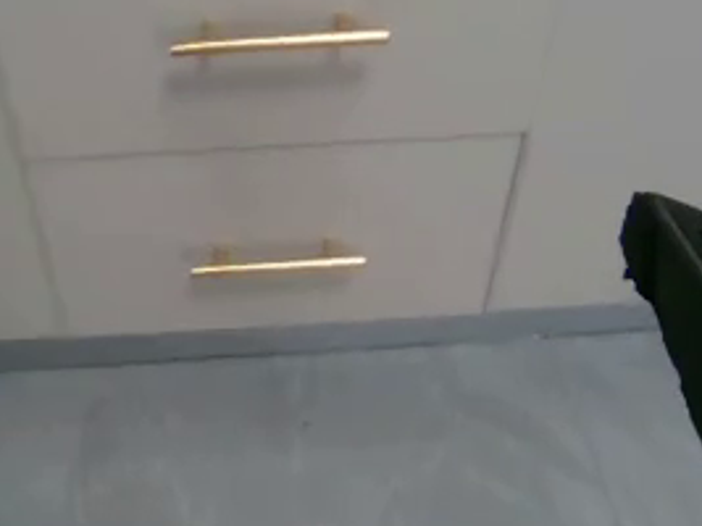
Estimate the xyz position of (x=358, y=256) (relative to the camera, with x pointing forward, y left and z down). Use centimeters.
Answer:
(80.6, -0.4, -0.7)

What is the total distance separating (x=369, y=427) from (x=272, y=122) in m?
0.306

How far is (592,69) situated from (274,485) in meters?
0.436

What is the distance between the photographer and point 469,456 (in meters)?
0.798

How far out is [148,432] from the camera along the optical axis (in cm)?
78.8

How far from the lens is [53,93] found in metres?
0.612

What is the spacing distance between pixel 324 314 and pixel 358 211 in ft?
0.473

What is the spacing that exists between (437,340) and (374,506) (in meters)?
0.204

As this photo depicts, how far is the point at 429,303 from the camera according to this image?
0.877 m

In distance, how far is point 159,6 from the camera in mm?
578

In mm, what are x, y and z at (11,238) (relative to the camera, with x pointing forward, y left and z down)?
(705, 290, -21)

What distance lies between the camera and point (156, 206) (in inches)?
28.04

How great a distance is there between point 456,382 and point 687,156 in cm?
28.9

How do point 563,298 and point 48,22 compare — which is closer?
point 48,22

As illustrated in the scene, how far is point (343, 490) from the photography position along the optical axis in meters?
0.763

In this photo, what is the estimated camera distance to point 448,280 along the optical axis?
85.2cm

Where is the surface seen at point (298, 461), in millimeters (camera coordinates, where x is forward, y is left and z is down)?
(780, 50, 178)

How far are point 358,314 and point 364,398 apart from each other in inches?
3.46

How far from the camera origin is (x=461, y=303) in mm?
886
